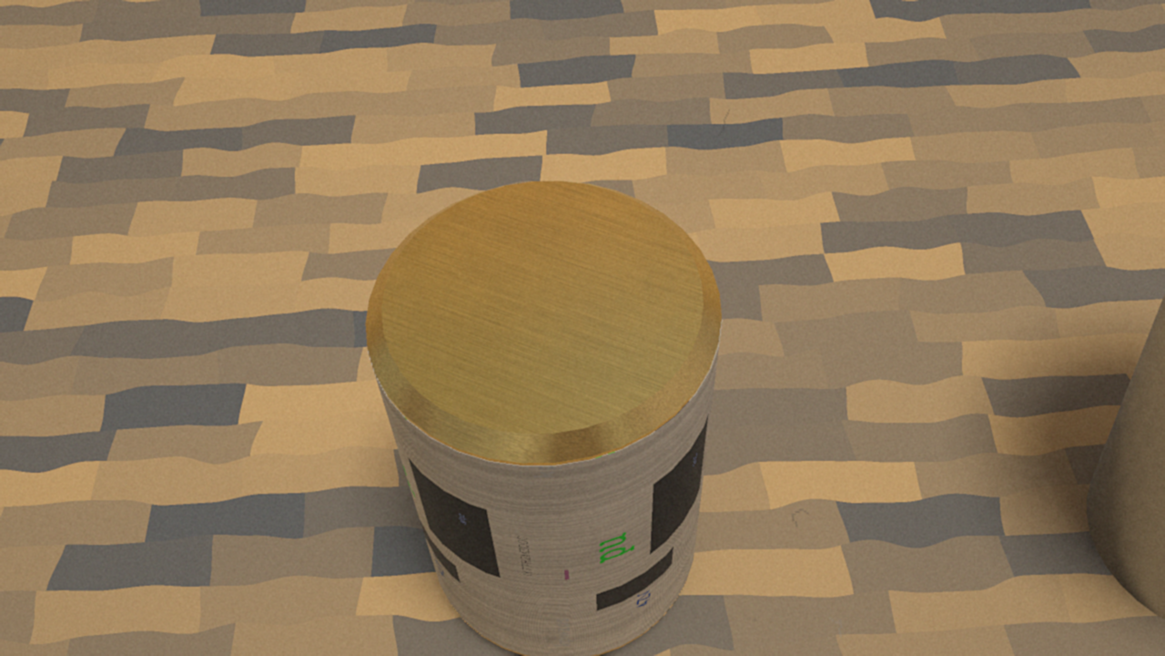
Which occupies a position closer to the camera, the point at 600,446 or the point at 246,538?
the point at 600,446

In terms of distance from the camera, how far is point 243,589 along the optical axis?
31.0cm

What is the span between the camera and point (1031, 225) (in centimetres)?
38.2

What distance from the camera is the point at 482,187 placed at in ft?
1.314

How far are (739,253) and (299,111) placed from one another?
0.179 m

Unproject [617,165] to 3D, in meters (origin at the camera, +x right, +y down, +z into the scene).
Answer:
(0.013, -0.059, 0.405)

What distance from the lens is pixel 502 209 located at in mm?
244

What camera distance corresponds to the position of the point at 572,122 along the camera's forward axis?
420mm

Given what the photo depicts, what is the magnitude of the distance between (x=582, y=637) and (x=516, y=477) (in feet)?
0.270

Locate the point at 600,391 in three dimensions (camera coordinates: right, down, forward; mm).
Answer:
(3, 12, 214)

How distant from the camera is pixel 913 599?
30.2 cm

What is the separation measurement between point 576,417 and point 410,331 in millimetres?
40

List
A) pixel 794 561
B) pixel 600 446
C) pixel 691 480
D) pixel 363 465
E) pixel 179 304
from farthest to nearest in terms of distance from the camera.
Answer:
pixel 179 304, pixel 363 465, pixel 794 561, pixel 691 480, pixel 600 446

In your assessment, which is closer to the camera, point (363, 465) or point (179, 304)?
point (363, 465)

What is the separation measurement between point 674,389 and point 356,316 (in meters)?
0.178

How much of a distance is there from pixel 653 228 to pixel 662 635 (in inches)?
4.72

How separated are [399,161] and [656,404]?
8.88 inches

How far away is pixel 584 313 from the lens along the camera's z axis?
226 mm

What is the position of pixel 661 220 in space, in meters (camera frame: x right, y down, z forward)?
(0.017, -0.023, 0.240)

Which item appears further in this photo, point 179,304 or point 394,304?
point 179,304

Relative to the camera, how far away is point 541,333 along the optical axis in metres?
0.223

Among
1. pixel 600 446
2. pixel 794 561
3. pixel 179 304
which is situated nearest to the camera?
pixel 600 446

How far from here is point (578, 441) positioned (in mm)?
209
